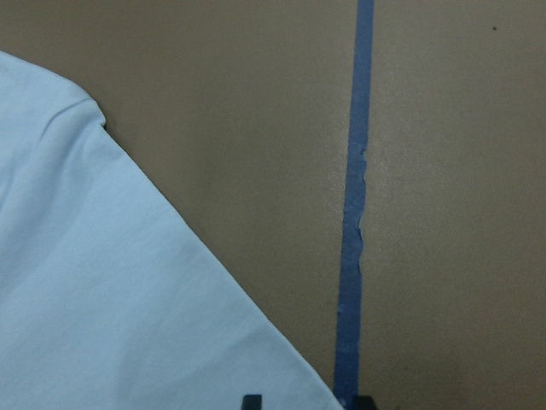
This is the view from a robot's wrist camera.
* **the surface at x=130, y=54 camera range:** 24.9 centimetres
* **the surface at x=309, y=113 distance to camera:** 21.9 centimetres
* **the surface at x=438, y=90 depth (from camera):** 21.8 centimetres
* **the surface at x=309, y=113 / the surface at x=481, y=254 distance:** 11.2 centimetres
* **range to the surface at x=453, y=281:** 17.6 centimetres
